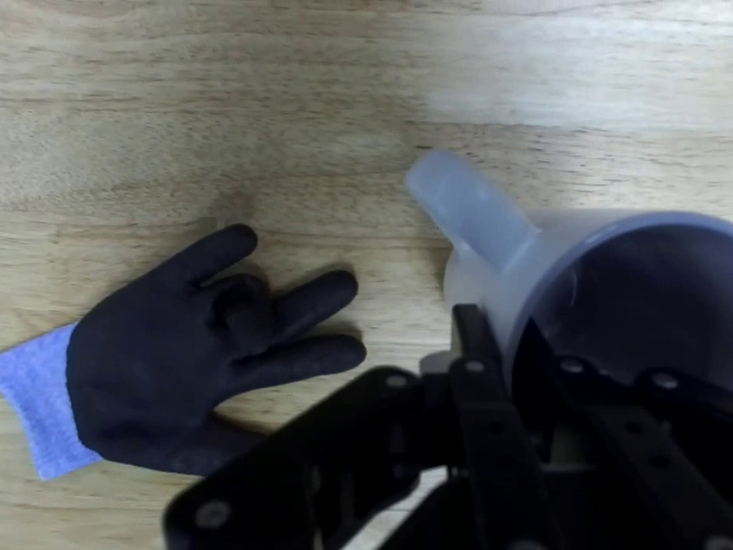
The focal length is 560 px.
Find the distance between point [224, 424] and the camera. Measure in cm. 29.6
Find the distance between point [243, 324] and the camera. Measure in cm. 27.1
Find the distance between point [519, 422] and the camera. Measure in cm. 9.9
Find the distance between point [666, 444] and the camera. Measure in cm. 9.2
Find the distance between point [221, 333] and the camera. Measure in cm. 27.7
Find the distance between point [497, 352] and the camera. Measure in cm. 13.8
